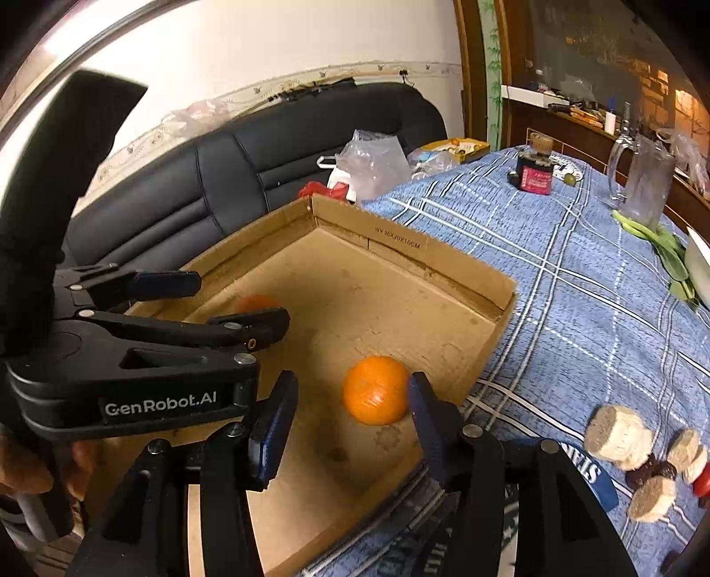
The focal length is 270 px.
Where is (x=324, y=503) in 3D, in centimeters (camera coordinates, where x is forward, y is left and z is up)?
(11.1, 1.3, -10.0)

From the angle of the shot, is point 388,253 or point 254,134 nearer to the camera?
point 388,253

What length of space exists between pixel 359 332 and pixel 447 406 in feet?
0.325

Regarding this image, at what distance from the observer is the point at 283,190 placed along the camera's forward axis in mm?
863

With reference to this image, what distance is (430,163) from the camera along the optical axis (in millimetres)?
805

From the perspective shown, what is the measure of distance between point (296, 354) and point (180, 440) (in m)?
0.099

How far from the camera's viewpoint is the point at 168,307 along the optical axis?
0.625ft

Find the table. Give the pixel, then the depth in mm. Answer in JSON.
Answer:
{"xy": [577, 289], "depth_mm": 179}

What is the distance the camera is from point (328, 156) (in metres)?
0.869

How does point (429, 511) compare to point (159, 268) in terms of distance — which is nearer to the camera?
point (429, 511)

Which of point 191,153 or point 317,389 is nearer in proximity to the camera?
point 317,389

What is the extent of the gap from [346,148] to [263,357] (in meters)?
0.608

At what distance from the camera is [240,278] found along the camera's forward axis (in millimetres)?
231

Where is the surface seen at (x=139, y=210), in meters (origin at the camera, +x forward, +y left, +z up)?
(0.702, 0.742, 0.336)

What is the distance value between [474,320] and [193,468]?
0.183 m

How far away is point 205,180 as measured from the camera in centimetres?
76.0

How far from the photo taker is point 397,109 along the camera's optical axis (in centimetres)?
90.3

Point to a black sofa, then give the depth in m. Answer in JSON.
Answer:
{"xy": [221, 178], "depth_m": 0.777}

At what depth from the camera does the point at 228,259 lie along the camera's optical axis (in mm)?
217
